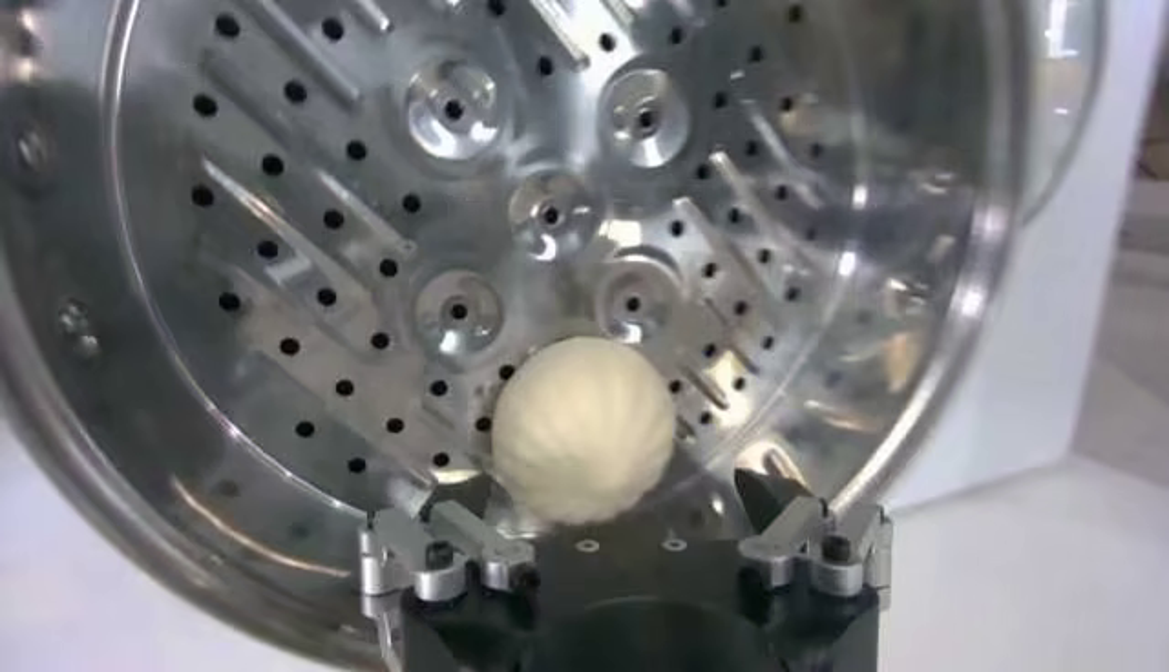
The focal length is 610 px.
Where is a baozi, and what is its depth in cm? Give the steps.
Position in the image: (585, 437)
Endpoints: (582, 336), (582, 525)
Span in the image = 525 - 336 = 189 px
Physical span ~ 7.5 cm
Depth = focal length * physical span / span in the image = 610 * 7.5 / 189 = 24.2 cm
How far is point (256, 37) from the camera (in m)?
0.19
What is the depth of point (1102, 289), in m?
0.54
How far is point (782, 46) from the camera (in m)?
0.25
